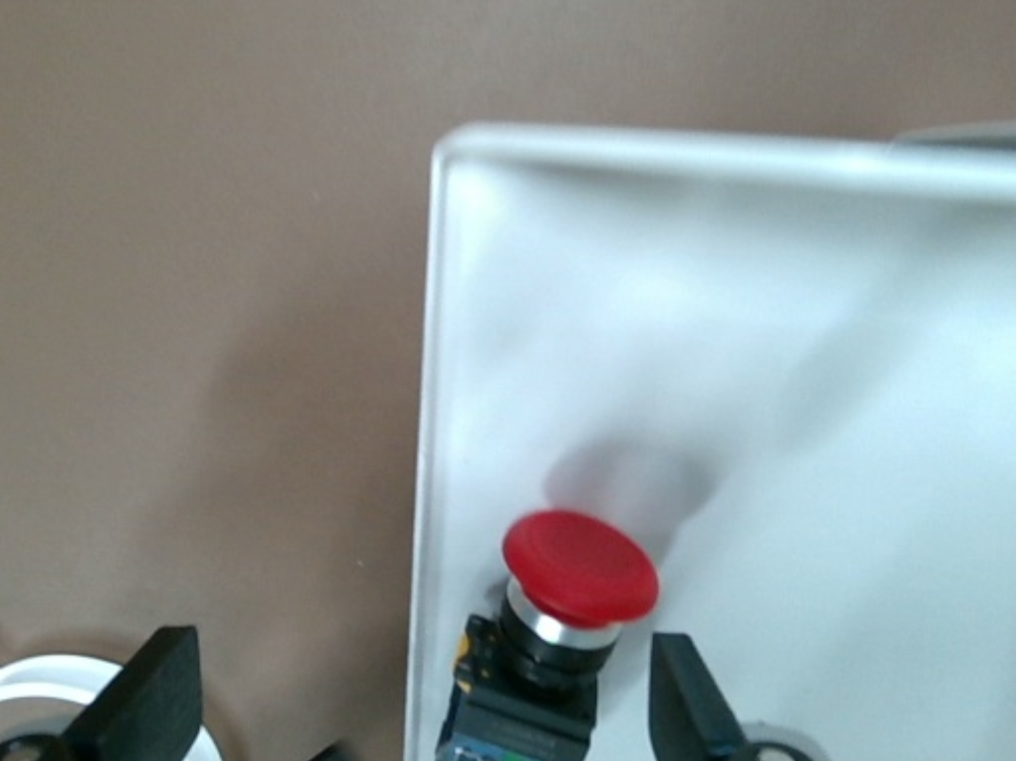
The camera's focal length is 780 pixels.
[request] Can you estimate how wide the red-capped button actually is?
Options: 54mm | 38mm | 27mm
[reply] 27mm
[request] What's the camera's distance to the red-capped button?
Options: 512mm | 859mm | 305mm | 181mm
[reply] 181mm
